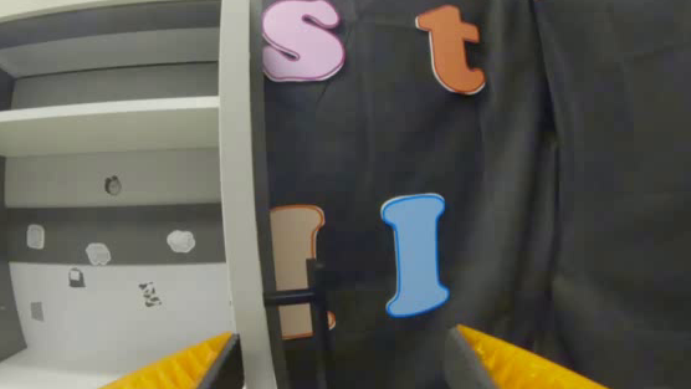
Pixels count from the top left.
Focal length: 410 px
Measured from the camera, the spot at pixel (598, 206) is 31 in away.
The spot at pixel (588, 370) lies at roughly 30 in from the camera.
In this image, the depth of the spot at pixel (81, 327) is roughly 24 in.
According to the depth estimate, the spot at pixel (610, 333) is 28 in from the camera.
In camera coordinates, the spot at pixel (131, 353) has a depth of 25 in.
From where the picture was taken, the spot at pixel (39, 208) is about 23 in away.
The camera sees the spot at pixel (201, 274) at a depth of 27 in.
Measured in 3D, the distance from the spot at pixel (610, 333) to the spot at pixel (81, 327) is 44 in.
